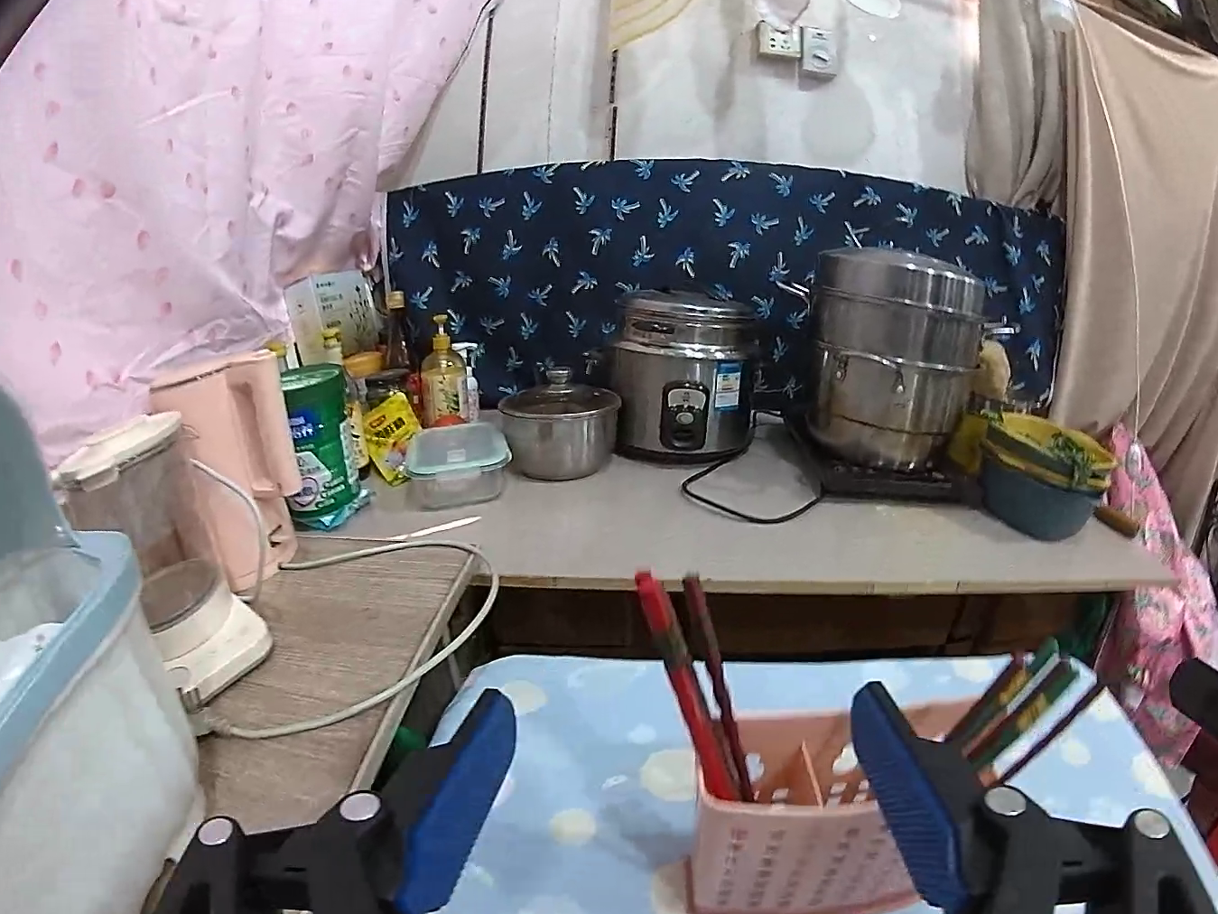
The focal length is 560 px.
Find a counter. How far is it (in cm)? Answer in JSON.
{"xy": [769, 544], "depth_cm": 67.4}
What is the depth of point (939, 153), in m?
0.934
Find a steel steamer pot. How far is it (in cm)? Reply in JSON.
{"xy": [900, 363], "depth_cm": 69.6}
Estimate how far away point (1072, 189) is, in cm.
76.4
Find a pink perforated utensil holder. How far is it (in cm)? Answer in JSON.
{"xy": [796, 837], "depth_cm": 23.9}
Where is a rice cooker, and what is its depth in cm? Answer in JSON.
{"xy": [683, 381], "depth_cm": 80.2}
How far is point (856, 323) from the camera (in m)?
0.711
